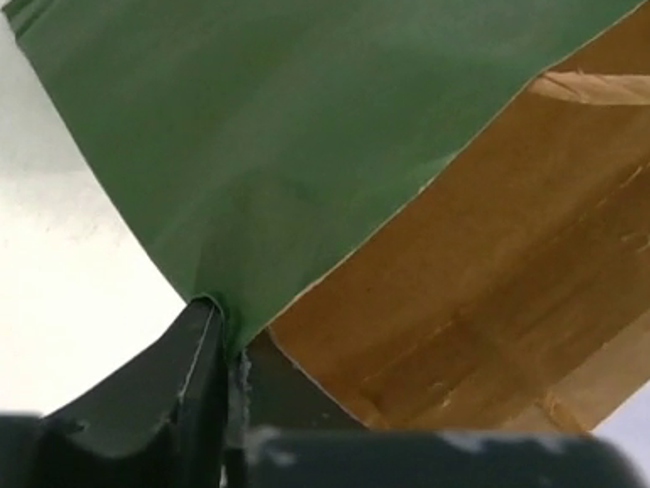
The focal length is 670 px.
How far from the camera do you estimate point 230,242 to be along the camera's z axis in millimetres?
134

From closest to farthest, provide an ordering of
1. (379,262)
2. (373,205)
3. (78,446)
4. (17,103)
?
1. (78,446)
2. (373,205)
3. (379,262)
4. (17,103)

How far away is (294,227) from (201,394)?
48mm

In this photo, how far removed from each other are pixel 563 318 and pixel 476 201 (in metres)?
0.048

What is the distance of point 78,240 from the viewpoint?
0.374 metres

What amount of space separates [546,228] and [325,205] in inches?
5.37

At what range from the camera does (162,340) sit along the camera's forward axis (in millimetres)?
104

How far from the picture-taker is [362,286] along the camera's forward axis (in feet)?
0.759

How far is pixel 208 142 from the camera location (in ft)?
0.511

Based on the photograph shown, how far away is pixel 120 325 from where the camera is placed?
42.3 centimetres

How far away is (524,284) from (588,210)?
0.118ft

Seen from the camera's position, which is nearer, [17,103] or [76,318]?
[17,103]

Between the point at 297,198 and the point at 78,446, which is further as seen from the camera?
the point at 297,198

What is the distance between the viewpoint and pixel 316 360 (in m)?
0.228

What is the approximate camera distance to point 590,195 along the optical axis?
242mm

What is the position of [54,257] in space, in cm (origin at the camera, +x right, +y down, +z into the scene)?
(-15.6, 0.8, 36.9)

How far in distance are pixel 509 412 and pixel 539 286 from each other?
4.7cm

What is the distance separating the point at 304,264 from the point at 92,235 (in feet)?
0.941

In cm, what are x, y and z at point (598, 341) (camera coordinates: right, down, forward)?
(8.1, 2.9, 21.0)

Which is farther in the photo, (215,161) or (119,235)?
(119,235)

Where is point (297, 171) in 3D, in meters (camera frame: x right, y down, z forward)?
(-0.006, -0.015, 0.136)

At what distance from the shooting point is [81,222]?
368 mm

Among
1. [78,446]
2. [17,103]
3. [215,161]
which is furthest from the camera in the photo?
[17,103]
